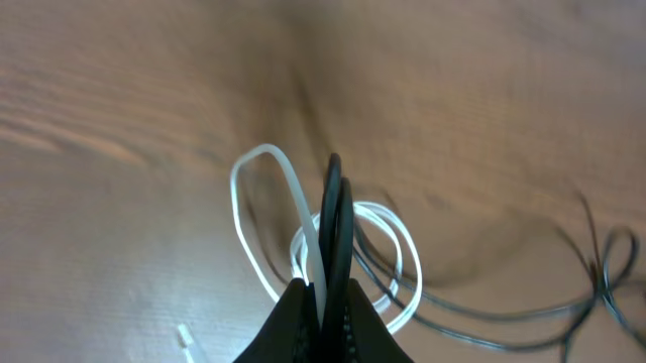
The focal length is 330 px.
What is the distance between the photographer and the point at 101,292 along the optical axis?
24.1 centimetres

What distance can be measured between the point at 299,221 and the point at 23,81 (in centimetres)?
23.2

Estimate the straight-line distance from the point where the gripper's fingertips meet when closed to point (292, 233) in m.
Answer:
0.183

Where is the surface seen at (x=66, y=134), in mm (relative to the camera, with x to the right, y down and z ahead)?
(-195, -36, 244)

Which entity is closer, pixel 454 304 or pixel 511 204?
pixel 454 304

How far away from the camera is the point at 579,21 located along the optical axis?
37.2 cm

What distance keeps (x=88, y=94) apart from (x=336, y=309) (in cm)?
27.0

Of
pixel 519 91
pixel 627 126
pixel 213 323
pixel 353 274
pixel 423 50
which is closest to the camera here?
pixel 213 323

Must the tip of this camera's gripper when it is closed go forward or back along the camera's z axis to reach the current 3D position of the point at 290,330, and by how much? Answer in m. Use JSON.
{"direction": "back", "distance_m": 0.030}

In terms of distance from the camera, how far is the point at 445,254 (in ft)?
1.008

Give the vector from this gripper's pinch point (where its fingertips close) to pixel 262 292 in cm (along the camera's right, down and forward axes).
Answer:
(-5.0, 5.7, 17.2)

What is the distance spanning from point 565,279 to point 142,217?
1.331 ft

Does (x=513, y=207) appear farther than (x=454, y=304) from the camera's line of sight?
Yes

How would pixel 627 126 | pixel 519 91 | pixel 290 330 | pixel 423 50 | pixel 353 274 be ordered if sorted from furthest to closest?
pixel 627 126, pixel 519 91, pixel 423 50, pixel 353 274, pixel 290 330

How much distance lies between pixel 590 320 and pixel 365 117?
1.041 ft

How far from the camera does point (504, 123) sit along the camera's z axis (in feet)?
1.101

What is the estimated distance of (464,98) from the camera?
32.7cm

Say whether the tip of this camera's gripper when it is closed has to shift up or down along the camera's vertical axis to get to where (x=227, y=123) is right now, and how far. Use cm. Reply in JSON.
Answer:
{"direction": "up", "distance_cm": 8.2}

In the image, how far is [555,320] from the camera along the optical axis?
329mm

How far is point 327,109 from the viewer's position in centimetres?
29.3

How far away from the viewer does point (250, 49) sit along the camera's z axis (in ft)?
0.925

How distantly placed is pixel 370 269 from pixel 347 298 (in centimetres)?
21.9

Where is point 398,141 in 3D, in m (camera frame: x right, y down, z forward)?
(0.068, -0.038, 0.306)

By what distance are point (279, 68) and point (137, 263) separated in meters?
0.195

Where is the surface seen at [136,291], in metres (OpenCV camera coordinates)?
(-0.143, 0.083, 0.246)

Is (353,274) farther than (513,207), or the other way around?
(513,207)

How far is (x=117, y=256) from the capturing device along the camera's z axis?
24.5cm
